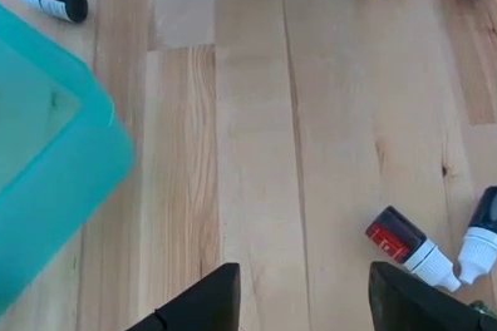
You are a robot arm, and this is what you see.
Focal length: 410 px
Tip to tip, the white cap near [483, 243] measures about 2.7 centimetres.
